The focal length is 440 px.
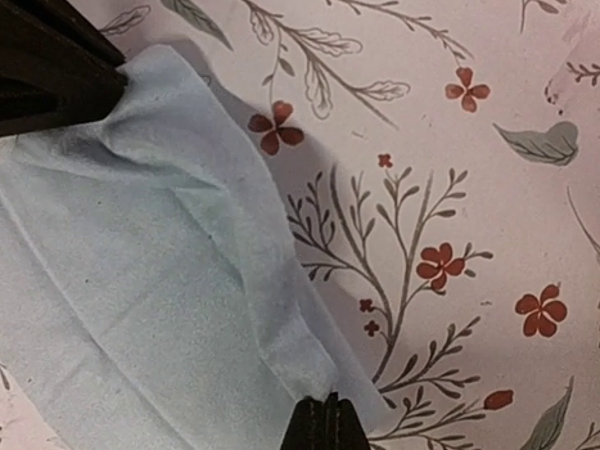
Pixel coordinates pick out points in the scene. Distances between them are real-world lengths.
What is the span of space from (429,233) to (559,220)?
4.1 cm

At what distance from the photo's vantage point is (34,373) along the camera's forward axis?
12.3 cm

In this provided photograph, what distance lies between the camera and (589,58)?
11.0cm

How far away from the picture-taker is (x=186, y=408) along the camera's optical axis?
4.74 inches

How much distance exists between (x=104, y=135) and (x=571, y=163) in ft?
0.445

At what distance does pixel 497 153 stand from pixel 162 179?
0.305ft

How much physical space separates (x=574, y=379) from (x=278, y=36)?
138 millimetres

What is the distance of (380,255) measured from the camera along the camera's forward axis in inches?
4.56

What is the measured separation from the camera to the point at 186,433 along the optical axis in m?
0.121

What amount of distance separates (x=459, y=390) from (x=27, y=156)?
0.149m

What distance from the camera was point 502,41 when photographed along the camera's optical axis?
112 mm

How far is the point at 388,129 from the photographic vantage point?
11.5 centimetres

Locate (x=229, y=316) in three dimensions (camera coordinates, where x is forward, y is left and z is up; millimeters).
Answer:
(118, 19, -25)

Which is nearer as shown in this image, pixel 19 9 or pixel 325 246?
pixel 19 9

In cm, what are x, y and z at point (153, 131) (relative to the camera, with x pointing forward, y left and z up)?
(11.1, 3.9, 2.4)

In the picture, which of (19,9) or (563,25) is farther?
(563,25)

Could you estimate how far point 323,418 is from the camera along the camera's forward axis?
0.284 ft

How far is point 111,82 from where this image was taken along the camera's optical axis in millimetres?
102

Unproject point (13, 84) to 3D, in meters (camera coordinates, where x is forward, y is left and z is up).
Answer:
(0.093, 0.075, 0.035)

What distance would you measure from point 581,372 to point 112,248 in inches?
5.82

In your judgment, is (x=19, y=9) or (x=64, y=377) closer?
(x=19, y=9)
